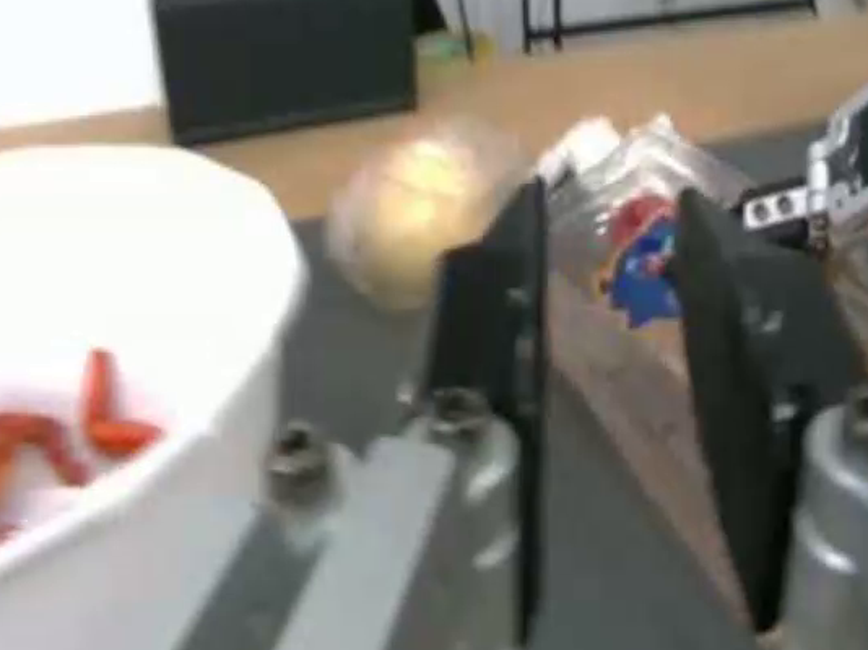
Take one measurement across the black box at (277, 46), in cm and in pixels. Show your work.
Real span ≈ 19.6 cm
Endpoints: (158, 55), (411, 36)
Span in pixels = √((411 - 158)² + (55 - 36)²) = 254 px
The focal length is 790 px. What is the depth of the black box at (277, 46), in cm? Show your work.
Depth = focal length · real span / span in pixels = 790 · 19.6 / 254 = 61.0 cm
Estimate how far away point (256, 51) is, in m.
0.629
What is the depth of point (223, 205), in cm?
31.1
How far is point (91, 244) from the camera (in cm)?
33.5
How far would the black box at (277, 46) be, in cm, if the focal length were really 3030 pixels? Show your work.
Depth = focal length · real span / span in pixels = 3030 · 19.6 / 254 = 233.8 cm
